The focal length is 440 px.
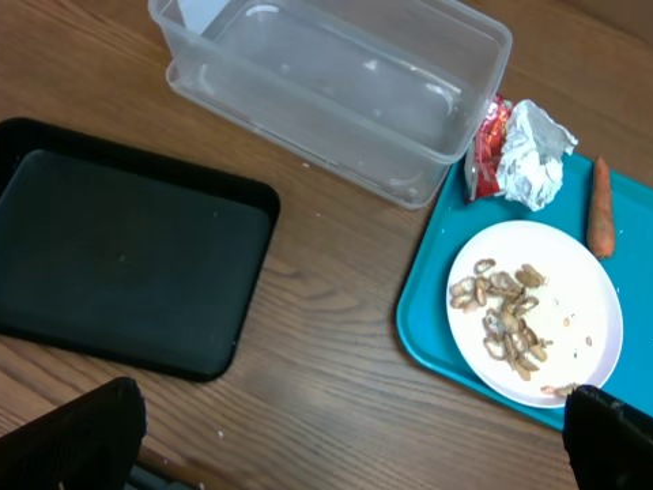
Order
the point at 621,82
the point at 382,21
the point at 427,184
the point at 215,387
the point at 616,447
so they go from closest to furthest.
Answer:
the point at 616,447
the point at 215,387
the point at 427,184
the point at 382,21
the point at 621,82

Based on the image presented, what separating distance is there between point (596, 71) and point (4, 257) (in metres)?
0.714

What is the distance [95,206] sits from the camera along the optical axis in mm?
435

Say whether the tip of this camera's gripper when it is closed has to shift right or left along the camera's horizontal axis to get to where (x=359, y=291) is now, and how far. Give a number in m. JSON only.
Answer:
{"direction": "right", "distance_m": 0.028}

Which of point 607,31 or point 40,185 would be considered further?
point 607,31

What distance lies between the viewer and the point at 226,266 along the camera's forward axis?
42.8 centimetres

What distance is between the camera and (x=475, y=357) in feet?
1.356

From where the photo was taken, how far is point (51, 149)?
445mm

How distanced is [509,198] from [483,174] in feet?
0.136

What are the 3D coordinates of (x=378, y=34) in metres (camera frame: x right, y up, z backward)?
(0.063, 0.248, -0.519)

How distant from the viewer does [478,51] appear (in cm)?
45.8

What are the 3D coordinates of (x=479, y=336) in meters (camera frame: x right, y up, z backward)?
(0.150, -0.090, -0.422)

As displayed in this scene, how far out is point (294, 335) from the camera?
1.354 feet

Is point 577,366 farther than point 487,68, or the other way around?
point 487,68

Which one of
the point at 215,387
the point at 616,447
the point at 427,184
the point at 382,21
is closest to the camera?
the point at 616,447

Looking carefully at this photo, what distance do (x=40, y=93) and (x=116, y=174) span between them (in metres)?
0.126

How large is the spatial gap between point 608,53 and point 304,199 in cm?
48.4

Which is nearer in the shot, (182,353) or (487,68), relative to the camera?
(182,353)

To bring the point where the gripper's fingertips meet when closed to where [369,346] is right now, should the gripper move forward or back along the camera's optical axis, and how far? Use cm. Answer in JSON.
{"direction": "forward", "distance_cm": 32.0}

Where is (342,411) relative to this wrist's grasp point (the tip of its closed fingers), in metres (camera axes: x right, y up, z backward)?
(0.009, -0.115, -0.299)

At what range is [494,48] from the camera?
0.440 metres

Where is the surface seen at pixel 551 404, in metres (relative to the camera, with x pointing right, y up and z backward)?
(0.211, -0.150, -0.398)

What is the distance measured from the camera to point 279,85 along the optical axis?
388 mm

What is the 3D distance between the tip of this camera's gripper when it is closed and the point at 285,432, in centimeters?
31.9

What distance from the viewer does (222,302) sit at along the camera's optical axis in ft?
1.364

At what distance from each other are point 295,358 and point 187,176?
0.671ft

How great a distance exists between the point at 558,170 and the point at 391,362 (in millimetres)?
282
